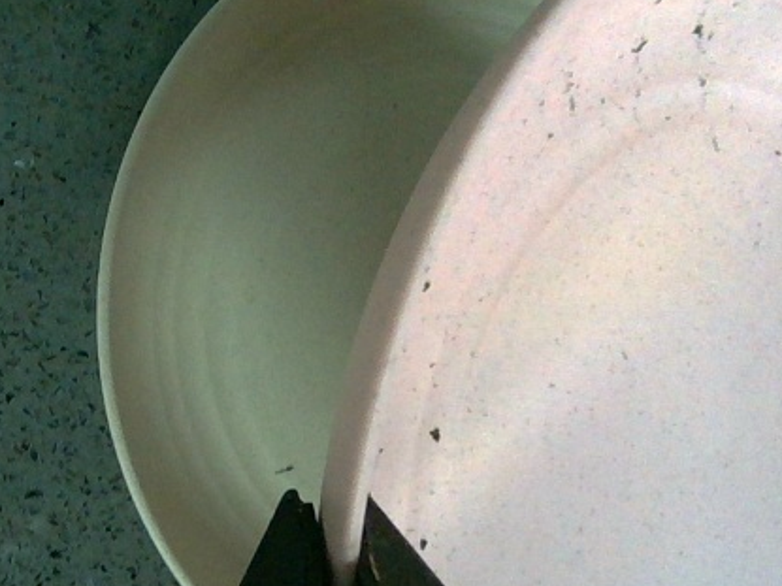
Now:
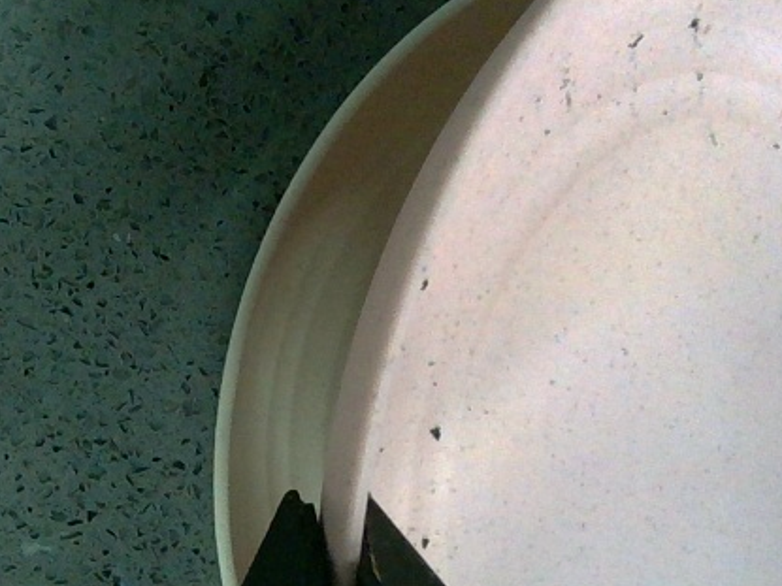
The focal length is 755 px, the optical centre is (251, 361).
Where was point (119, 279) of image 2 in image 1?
[24, 196]
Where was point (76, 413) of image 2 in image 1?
out of view
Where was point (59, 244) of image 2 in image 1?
out of view
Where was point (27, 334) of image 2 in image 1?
out of view
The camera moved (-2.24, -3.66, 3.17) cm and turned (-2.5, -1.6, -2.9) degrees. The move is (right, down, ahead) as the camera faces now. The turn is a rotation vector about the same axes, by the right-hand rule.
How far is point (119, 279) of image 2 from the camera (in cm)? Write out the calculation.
Same point in image 1: (24, 196)
Lens distortion: small
Corrected for the turn = (24, 196) rotated by (2.5, 1.6, 2.9) degrees = (54, 152)
Disparity in y = 152 - 279 = -127 px
Pixels from centre = 152 - 361 = -209 px
Depth = (focal length × move down - pixels from centre × move ahead) / disparity = (755 × (-3.66) - (-209) × 3.17) / (-127) = (-2763.3 - (-662.53)) / (-127) = -2100.77 / (-127) = 16.5 cm
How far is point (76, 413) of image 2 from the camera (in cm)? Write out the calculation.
Same point in image 1: out of view, so can't triangulate
Depth ≈ 16.1 cm
